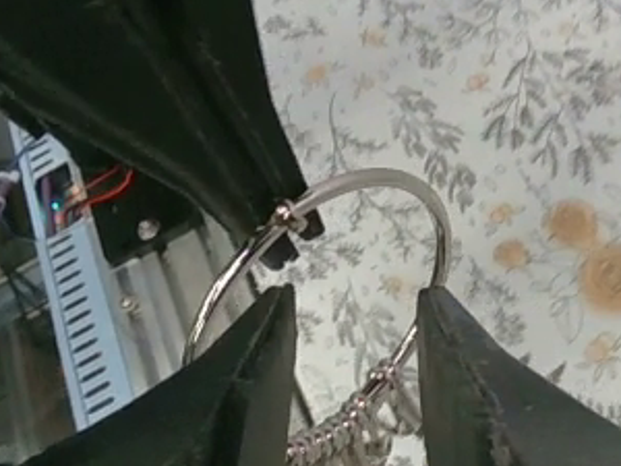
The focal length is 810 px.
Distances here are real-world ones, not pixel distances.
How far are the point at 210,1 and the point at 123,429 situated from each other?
8.3cm

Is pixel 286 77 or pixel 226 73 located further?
pixel 286 77

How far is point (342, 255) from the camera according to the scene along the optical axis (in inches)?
19.40

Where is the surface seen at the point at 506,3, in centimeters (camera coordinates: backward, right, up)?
(-53.9, 13.3, 15.7)

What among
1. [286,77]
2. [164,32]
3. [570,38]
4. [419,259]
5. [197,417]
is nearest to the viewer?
[197,417]

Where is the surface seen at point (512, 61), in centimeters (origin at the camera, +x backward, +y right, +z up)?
(-51.5, 13.1, 11.2)

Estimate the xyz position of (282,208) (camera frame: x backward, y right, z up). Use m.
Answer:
(-0.177, -0.006, 0.005)

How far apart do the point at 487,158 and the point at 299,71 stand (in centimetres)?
15.9

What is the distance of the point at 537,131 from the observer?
1.593ft

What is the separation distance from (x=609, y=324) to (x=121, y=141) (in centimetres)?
33.5

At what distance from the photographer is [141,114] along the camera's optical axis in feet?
0.48

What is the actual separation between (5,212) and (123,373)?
18.5 cm

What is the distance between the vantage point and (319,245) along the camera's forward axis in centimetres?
50.3

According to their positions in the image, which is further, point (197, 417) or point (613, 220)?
point (613, 220)

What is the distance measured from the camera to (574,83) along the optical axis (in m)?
0.49

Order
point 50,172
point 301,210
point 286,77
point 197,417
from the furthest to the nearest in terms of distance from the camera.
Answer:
point 50,172 > point 286,77 > point 301,210 > point 197,417

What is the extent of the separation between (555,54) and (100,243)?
1.065 feet

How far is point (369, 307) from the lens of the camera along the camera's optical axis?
47.1cm

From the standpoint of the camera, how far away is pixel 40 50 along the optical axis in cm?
12.5

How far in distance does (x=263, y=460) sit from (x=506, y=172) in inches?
15.87

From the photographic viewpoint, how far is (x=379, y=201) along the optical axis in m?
0.50

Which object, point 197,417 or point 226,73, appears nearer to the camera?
point 197,417

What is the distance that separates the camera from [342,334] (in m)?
0.47
